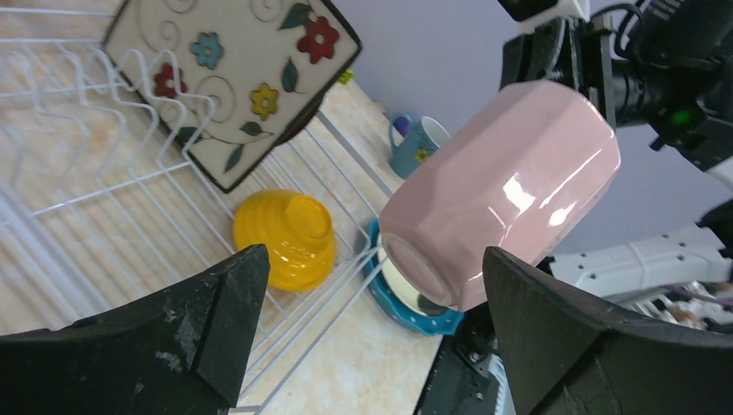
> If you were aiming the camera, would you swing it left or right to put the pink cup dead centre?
Right
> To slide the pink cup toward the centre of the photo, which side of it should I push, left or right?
Right
